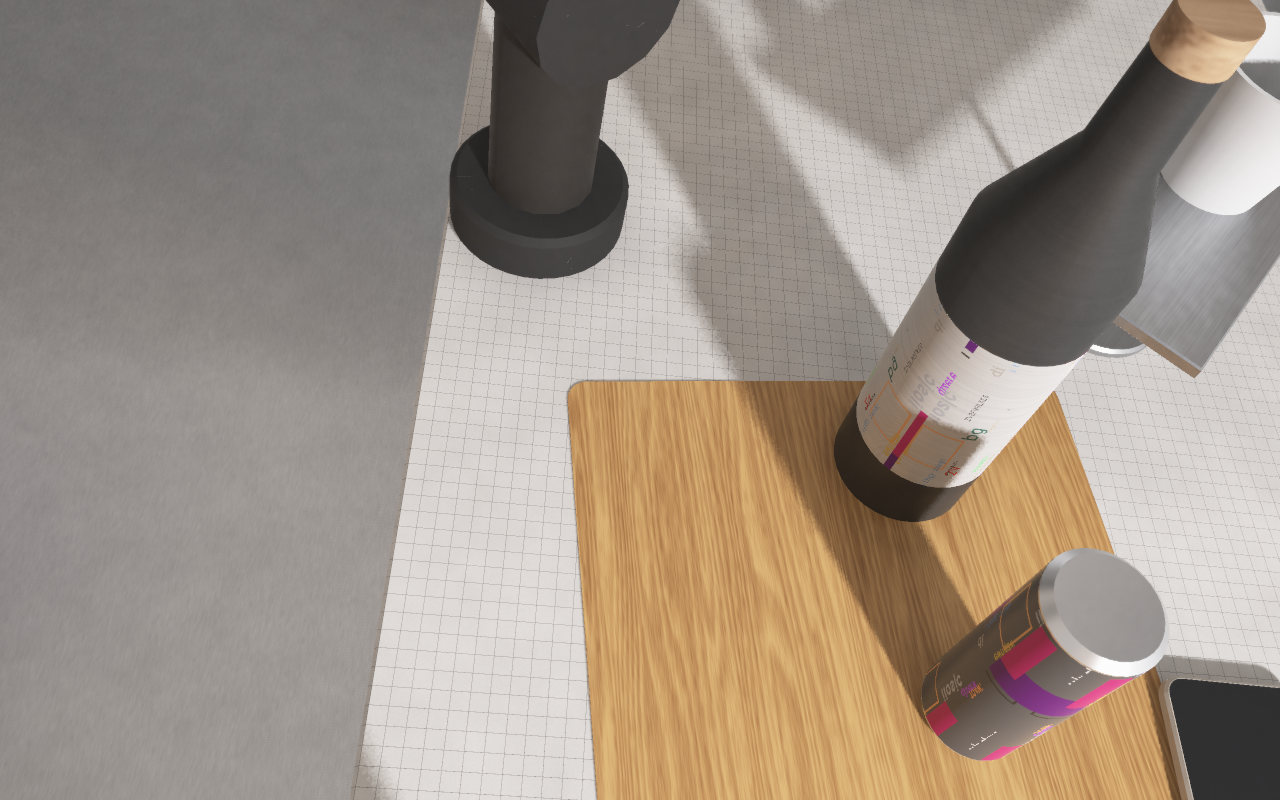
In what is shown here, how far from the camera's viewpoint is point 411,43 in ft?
6.828

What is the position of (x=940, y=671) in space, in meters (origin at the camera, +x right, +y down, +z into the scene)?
(0.142, 0.128, 0.504)

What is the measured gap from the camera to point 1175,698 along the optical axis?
537mm

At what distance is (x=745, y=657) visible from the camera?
0.524 metres

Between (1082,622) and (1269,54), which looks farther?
(1269,54)

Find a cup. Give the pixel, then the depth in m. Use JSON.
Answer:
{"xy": [1235, 136], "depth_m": 0.532}

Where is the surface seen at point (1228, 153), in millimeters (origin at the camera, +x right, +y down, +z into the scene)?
(298, -125, 541)

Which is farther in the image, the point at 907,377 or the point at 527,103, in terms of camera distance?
the point at 527,103

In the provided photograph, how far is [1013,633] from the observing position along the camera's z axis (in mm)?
435

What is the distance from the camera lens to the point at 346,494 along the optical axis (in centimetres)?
155.0

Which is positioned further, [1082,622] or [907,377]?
[907,377]

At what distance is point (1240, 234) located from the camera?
569 millimetres

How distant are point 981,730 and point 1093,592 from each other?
3.94 inches

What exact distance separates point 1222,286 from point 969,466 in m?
0.163

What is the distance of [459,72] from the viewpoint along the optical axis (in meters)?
2.057

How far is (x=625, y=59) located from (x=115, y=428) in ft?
4.241

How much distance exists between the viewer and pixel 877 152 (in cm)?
73.5

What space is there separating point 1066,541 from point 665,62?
0.417 meters
